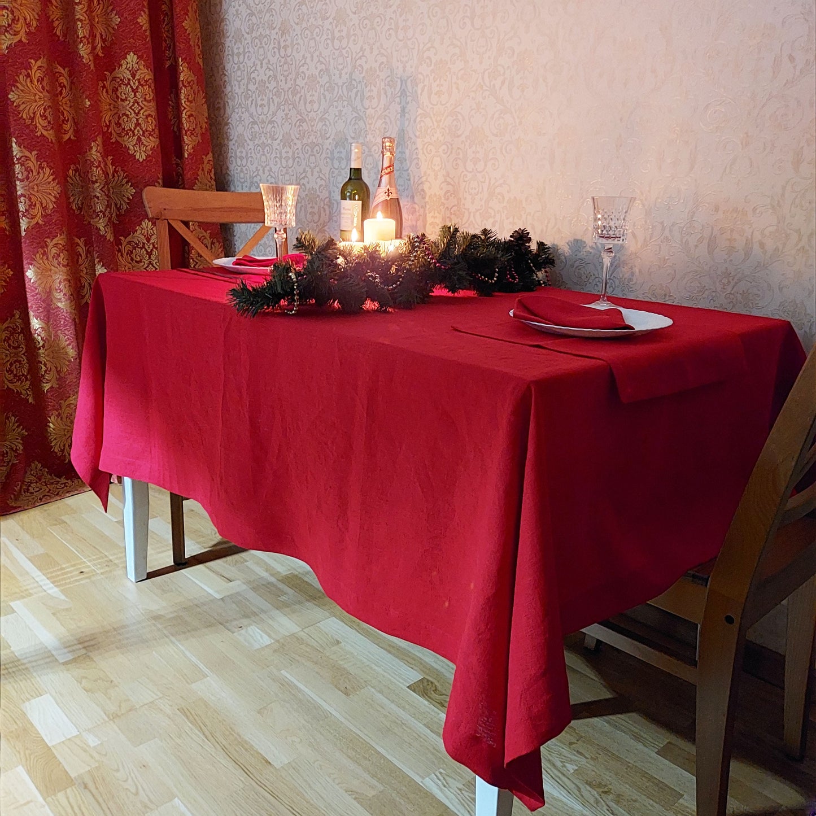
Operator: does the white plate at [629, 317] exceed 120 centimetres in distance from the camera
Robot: yep
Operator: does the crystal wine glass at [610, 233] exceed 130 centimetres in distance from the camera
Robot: yep
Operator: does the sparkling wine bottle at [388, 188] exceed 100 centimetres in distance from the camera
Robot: yep
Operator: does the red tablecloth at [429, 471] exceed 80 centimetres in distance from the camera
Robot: yep
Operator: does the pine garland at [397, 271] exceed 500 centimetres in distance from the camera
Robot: nope
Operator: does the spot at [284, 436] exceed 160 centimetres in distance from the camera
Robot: yep
